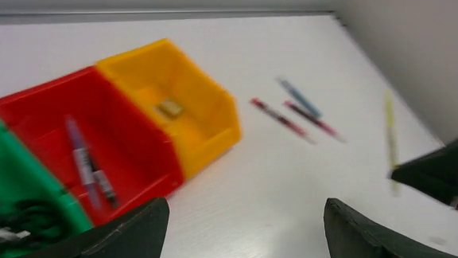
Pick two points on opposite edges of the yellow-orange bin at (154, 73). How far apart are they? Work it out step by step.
Real span ≈ 18.1 cm
Opposite edges: (137, 48), (221, 153)
Span in the image = √((221 − 137)² + (153 − 48)²) = 134 px
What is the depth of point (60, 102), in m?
0.355
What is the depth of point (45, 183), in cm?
28.2
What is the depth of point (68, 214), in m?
0.287
